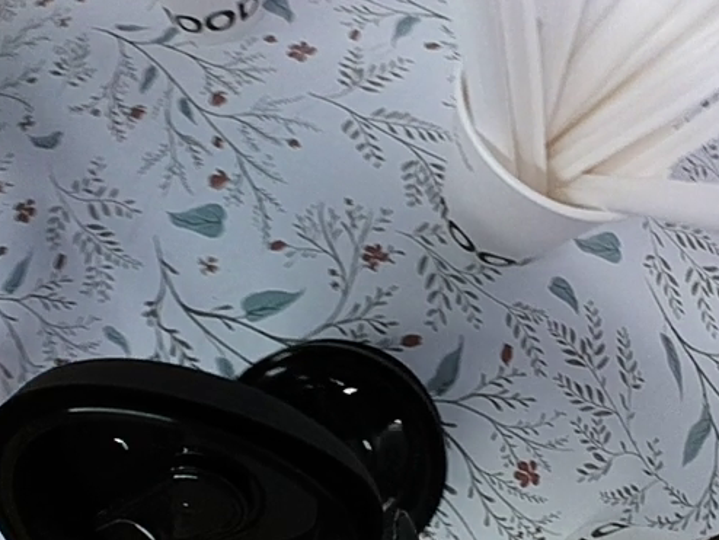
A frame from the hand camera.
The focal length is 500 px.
The camera sees the black lid @ <153, 497> at a depth of 0.094 meters.
The photo places the spot at pixel <645, 235> at a depth of 0.266 meters.
The camera sees the spot at pixel <25, 150> at a depth of 0.270 meters.
The camera is separated from the spot at pixel <702, 61> by 0.119 meters.
distance from the spot at pixel <131, 449> to the black lid @ <153, 497> is roughly 0.013 meters
The camera is separated from the spot at pixel <412, 435> by 0.164 meters.
The depth of the spot at pixel <370, 300> is 0.250 meters.
Compared with the spot at pixel <131, 449>, the spot at pixel <334, 274> is farther from the lens by 0.162 meters.
